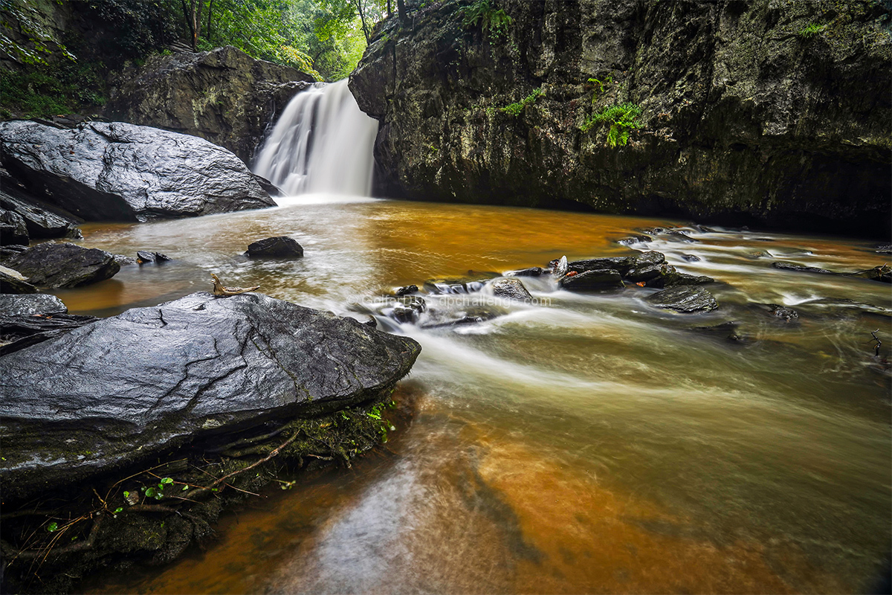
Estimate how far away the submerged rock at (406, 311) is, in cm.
411.7
